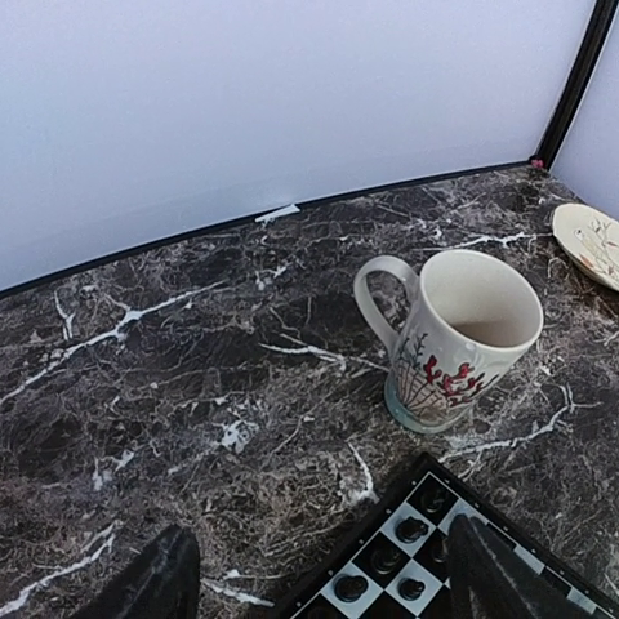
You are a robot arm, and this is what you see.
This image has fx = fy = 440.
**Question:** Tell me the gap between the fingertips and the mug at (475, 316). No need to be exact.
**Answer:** The mug is 11 in away.

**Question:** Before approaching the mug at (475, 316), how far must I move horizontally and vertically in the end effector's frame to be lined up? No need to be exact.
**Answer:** The gripper should go 5 in to the right and 2 in down.

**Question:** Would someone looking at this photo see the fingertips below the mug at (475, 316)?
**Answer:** Yes.

